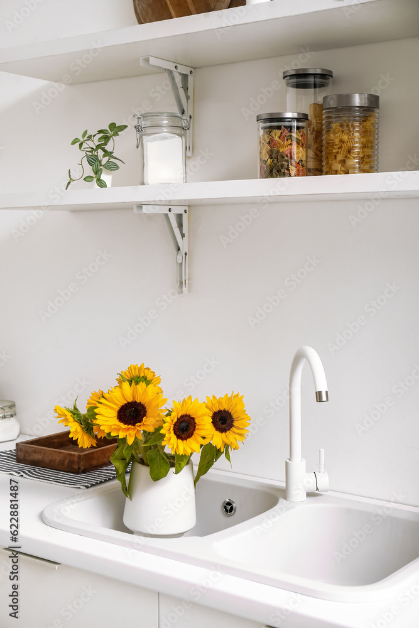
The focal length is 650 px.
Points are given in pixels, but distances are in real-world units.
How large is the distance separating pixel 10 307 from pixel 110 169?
2.23ft

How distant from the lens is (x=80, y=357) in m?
1.88

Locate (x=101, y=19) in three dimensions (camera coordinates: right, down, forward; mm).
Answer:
(-292, -794, 1761)

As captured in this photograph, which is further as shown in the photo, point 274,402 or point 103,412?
point 274,402

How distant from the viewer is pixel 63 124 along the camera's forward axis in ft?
6.10

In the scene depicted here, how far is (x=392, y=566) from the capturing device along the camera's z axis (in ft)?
4.23

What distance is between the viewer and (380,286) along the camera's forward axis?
4.57 ft

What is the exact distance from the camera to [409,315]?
4.45ft

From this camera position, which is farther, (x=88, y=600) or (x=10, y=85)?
(x=10, y=85)

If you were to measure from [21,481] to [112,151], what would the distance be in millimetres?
830

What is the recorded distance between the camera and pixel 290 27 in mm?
1275

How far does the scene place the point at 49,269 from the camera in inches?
76.0

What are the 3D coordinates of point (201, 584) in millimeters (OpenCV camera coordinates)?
(-12, 434, 1048)

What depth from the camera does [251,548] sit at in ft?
4.09

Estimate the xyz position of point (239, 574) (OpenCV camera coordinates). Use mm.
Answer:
(48, 422, 1055)

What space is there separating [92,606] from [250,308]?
2.43 ft

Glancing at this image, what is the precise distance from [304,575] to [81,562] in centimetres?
46

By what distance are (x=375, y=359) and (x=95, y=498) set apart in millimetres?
682

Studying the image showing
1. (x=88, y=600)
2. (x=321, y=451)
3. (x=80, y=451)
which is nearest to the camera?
(x=88, y=600)

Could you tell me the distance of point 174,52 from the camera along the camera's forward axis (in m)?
1.45

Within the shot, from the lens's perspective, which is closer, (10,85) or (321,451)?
(321,451)

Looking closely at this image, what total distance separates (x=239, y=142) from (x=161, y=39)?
0.31 metres

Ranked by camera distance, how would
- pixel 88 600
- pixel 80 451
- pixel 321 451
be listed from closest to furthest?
1. pixel 88 600
2. pixel 321 451
3. pixel 80 451
